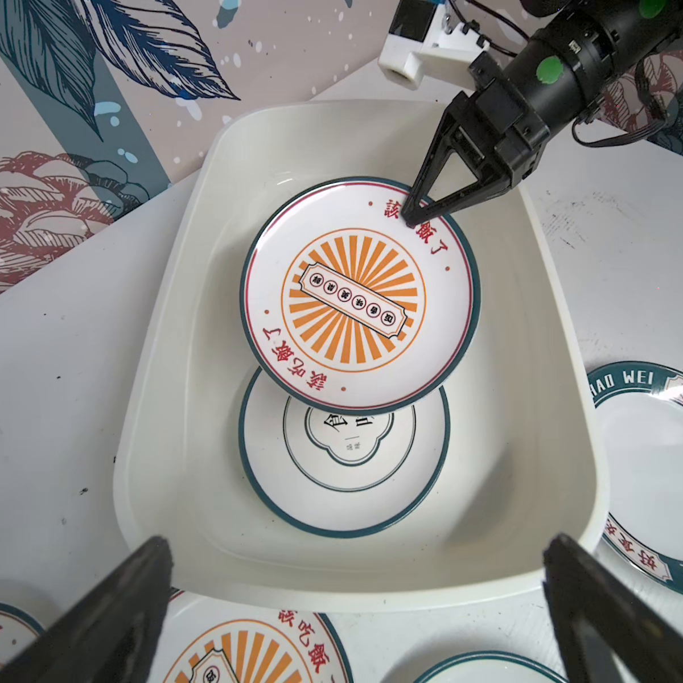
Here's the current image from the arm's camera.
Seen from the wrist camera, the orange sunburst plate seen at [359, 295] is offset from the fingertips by six millimetres to the right.
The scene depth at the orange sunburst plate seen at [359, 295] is two hundred ninety-seven millimetres.
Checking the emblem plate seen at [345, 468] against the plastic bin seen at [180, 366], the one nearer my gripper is the emblem plate.
